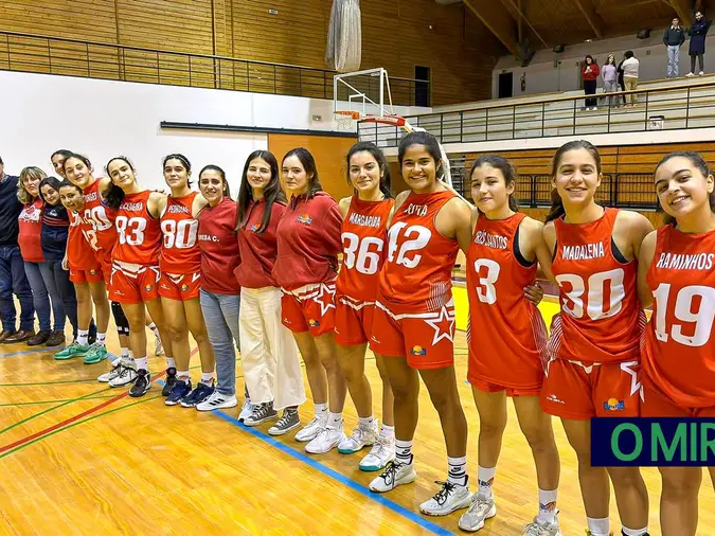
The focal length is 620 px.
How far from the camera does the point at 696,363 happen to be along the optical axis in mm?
1970

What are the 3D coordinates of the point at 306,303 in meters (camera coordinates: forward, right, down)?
(3.80, -0.31, 0.22)

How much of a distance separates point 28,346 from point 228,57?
1440 centimetres

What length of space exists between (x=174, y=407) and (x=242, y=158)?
14543 millimetres

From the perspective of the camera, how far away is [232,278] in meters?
4.32

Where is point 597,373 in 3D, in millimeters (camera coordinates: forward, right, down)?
(2263, 890, 390)

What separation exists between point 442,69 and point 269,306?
22233 mm

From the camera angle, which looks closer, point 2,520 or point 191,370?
point 2,520

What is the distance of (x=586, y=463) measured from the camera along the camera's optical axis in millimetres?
2400

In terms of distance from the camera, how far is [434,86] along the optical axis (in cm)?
2436

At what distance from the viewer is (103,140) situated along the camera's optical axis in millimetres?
16179

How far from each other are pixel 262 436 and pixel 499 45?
24.5 m

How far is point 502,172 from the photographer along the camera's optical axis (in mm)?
2631

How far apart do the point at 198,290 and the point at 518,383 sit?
8.74 ft

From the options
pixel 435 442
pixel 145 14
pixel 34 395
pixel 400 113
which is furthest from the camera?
pixel 400 113

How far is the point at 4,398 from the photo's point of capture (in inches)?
204

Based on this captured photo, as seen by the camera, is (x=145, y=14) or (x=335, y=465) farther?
(x=145, y=14)

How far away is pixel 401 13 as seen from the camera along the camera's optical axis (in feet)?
75.5

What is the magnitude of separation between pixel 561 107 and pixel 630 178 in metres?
5.48

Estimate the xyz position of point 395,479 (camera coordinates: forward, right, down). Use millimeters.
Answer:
(3361, 208, 1142)

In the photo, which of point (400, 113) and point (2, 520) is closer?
point (2, 520)

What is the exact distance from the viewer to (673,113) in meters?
15.8

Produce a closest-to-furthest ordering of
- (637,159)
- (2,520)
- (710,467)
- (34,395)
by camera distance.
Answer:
(710,467) < (2,520) < (34,395) < (637,159)
